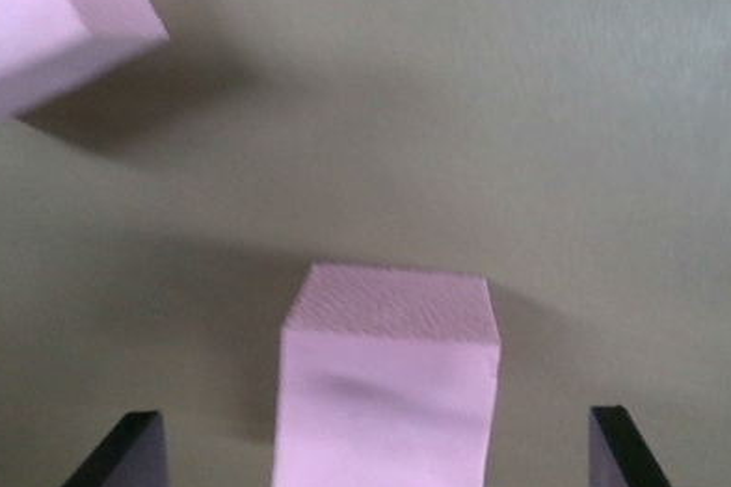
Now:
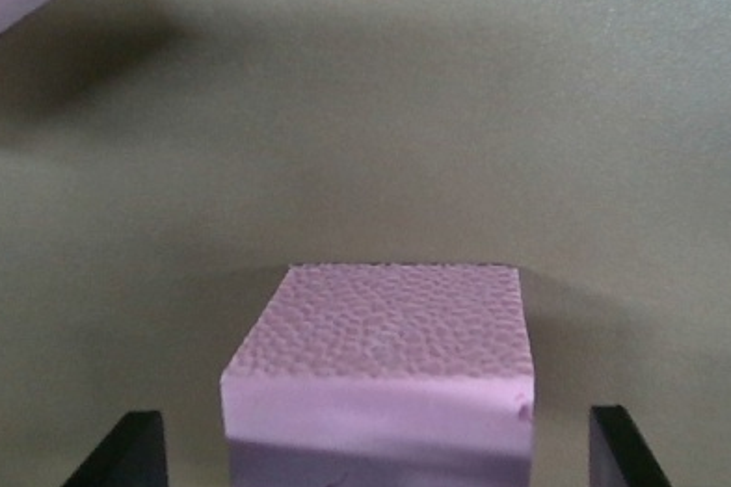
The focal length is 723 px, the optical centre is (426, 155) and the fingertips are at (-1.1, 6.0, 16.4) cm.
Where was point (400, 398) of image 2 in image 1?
[408, 354]
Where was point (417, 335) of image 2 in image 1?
[417, 314]
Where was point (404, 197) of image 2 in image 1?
[406, 218]
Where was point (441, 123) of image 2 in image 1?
[439, 166]
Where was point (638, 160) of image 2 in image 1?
[580, 207]
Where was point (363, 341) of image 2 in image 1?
[379, 315]
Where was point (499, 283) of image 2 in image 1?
[472, 286]
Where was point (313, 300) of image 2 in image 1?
[337, 287]
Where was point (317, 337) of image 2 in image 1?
[345, 310]
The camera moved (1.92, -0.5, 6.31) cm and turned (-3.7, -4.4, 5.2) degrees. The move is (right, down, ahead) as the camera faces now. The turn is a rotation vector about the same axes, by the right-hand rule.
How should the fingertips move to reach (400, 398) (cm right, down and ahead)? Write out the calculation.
Same point in image 1: (408, 354)
Lens distortion: small
Without the rotation = (408, 354) rotated by (3.7, 4.4, -5.2) degrees = (479, 303)
Parallax in y = 303 − 398 = -95 px
Pixels from centre = 303 − 155 = 148 px
Depth = (focal length × move down − pixels from centre × move ahead) / parallax = (723 × (-0.5) − 148 × 6.31) / (-95) = (-361.5 − 933.88) / (-95) = -1295.38 / (-95) = 13.6 cm
Right of the camera = (x − centre x) × depth / focal length = (400 − 426) × 13.6 / 723 = -0.5 cm
Down from the camera = (y − centre y) × depth / focal length = (398 − 155) × 13.6 / 723 = 4.6 cm
Offset = (right, down, depth) − fingertips = (-0.5, 4.6, 13.6) − (-1.1, 6.0, 16.4) = (0.6, -1.4, -2.8) cm
Between the fingers? maybe
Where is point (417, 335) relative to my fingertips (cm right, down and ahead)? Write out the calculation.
Same point in image 1: (417, 314)
Lens distortion: small
Without the rotation = (417, 314) rotated by (3.7, 4.4, -5.2) degrees = (485, 264)
Parallax in y = 264 − 335 = -71 px
Pixels from centre = 264 − 155 = 109 px
Depth = (focal length × move down − pixels from centre × move ahead) / parallax = (723 × (-0.5) − 109 × 6.31) / (-71) = (-361.5 − 687.79) / (-71) = -1049.29 / (-71) = 14.8 cm
Right of the camera = (x − centre x) × depth / focal length = (417 − 426) × 14.8 / 723 = -0.2 cm
Down from the camera = (y − centre y) × depth / focal length = (335 − 155) × 14.8 / 723 = 3.7 cm
Offset = (right, down, depth) − fingertips = (-0.2, 3.7, 14.8) − (-1.1, 6.0, 16.4) = (0.9, -2.3, -1.6) cm
Between the fingers? no
